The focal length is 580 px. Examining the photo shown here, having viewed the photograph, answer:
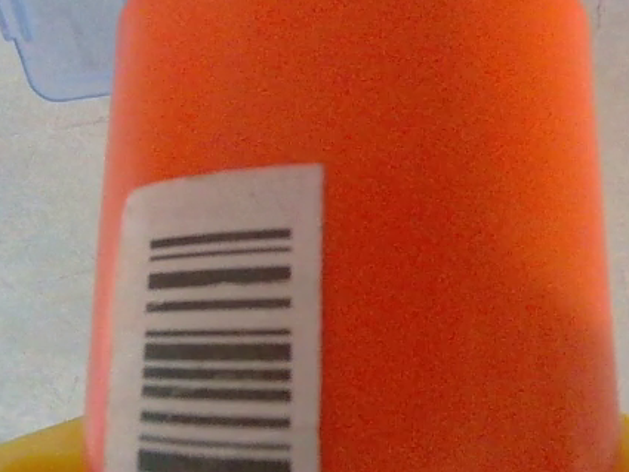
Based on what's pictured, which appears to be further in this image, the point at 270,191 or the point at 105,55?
the point at 105,55

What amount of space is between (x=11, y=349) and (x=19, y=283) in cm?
3.3

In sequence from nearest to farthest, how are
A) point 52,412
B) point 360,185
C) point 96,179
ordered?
1. point 360,185
2. point 96,179
3. point 52,412

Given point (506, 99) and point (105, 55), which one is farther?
point (105, 55)

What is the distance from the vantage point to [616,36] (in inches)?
3.90

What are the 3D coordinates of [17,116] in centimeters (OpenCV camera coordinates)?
(-7.3, -3.0, 14.4)

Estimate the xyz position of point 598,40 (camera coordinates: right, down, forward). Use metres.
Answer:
(0.051, -0.035, 0.100)

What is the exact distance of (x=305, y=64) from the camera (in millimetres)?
49

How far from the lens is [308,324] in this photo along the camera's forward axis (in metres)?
0.047

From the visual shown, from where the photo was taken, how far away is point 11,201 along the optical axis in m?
0.161

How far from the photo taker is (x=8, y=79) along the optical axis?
139 millimetres

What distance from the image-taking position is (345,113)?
48mm

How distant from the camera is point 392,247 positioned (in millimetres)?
47

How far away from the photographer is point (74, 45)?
0.423ft

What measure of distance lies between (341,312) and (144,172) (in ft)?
0.077

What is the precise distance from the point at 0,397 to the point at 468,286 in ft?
0.707

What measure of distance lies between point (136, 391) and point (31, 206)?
0.125 meters

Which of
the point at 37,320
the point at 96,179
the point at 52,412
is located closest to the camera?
the point at 96,179

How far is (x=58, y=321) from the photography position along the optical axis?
0.184 meters

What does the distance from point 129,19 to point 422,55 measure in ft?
0.109

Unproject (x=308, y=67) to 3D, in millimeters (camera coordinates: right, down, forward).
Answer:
(0, -14, 49)

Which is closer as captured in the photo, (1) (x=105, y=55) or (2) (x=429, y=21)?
(2) (x=429, y=21)
